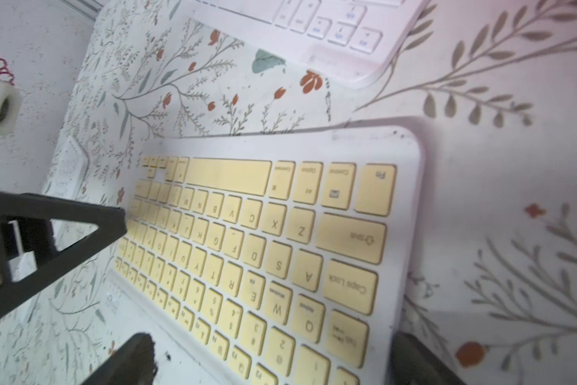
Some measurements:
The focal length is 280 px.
Sideways distance, fingertips to the yellow keypad at pixel x=265, y=258? A rough figure will do.
4 mm left
Would the yellow keypad at pixel x=265, y=258 remain out ahead of the end effector after it moves 100 mm forward?
Options: Yes | No
No
